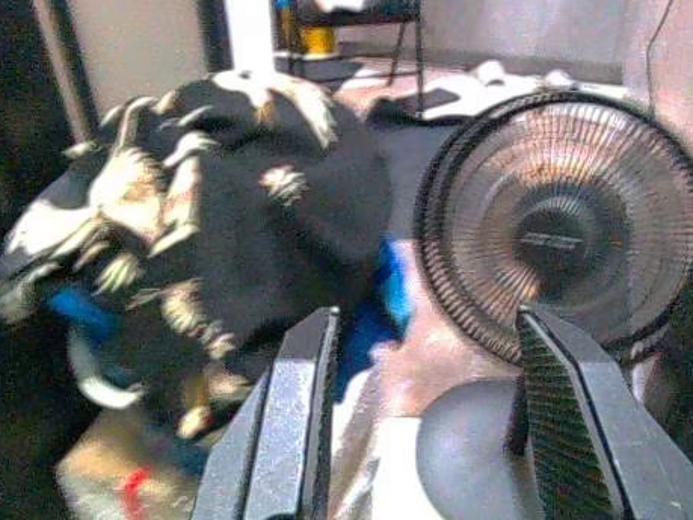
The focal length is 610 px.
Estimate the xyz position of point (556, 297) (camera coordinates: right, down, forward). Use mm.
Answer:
(231, 40, 667)

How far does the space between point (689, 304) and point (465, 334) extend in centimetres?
24.9

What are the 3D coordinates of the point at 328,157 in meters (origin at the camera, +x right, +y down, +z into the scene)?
(-0.015, -0.086, 0.517)

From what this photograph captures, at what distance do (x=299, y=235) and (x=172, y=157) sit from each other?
0.393 feet

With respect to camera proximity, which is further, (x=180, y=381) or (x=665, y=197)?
(x=665, y=197)

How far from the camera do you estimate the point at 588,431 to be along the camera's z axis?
0.257 feet

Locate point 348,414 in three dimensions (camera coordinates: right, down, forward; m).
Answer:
(0.002, 0.164, 0.657)

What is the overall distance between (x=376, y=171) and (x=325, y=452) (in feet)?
1.525

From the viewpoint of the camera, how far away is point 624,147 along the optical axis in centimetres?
61.4

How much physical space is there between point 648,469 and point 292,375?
0.045 meters

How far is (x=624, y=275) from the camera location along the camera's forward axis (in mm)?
635

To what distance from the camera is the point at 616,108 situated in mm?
610

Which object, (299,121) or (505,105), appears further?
(505,105)

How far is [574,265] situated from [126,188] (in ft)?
1.488

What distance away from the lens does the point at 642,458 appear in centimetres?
7.2

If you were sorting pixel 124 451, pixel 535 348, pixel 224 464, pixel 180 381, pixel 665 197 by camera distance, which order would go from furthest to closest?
1. pixel 124 451
2. pixel 665 197
3. pixel 180 381
4. pixel 535 348
5. pixel 224 464

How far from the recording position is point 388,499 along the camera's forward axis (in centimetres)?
93.7

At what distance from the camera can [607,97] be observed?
0.613m

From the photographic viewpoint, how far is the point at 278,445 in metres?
0.073

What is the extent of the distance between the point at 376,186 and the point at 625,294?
308mm

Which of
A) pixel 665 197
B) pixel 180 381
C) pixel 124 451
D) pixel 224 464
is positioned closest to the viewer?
pixel 224 464

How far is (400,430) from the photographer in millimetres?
1032

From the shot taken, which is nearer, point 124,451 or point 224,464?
point 224,464
